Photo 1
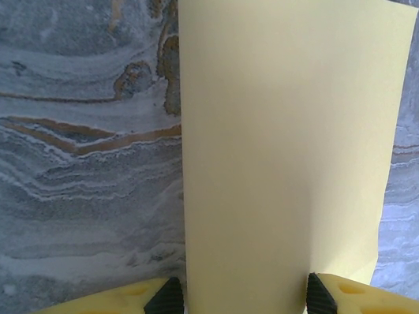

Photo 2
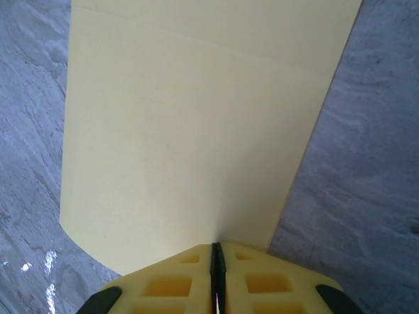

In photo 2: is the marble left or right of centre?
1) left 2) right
2
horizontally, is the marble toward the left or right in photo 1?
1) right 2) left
2
